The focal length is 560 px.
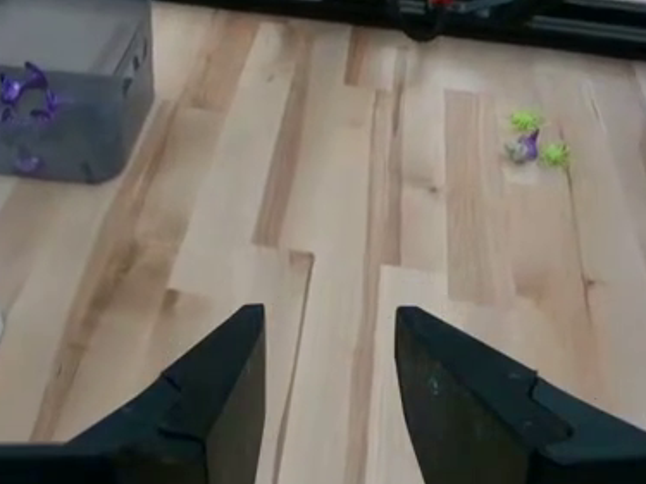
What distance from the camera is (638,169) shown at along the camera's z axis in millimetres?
445

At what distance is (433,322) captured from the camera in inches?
3.88

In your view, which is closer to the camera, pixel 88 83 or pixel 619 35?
pixel 88 83

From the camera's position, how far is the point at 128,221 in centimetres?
37.0

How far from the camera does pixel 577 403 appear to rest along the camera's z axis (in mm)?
71

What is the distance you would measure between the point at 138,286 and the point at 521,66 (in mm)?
391

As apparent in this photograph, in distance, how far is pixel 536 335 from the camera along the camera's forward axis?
0.347 m

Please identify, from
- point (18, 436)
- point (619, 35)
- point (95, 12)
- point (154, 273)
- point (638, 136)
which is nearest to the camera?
point (18, 436)

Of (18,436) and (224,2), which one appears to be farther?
(224,2)

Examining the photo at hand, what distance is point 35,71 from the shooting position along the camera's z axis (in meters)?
0.446

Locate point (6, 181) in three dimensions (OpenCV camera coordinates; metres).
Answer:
(-0.227, -0.043, 0.382)

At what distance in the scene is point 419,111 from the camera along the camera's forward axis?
466 mm

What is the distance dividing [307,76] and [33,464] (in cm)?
47.5

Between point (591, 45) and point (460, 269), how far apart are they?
0.987 ft

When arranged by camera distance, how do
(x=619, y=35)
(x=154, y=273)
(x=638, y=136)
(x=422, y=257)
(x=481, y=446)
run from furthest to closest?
(x=619, y=35)
(x=638, y=136)
(x=422, y=257)
(x=154, y=273)
(x=481, y=446)

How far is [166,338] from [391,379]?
5.20 inches

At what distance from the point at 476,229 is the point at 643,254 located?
11.3cm

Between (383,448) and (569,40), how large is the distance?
42.5cm

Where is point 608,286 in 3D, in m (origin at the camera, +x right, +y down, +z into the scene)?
(0.184, 0.029, 0.374)

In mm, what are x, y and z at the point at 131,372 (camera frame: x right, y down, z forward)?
(-107, 73, 306)

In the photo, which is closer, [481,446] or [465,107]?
[481,446]

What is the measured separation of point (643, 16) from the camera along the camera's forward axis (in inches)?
21.59

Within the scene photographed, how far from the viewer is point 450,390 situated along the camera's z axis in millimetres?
80
